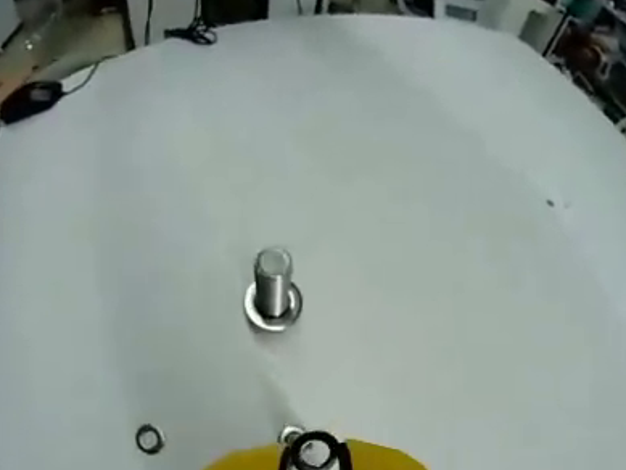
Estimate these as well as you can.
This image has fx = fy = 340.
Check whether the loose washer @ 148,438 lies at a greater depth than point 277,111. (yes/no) No
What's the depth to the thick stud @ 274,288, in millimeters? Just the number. 170
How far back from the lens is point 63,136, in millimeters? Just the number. 300
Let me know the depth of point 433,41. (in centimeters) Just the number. 53.4
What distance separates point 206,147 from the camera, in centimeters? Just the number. 29.6
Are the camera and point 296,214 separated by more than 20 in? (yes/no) No
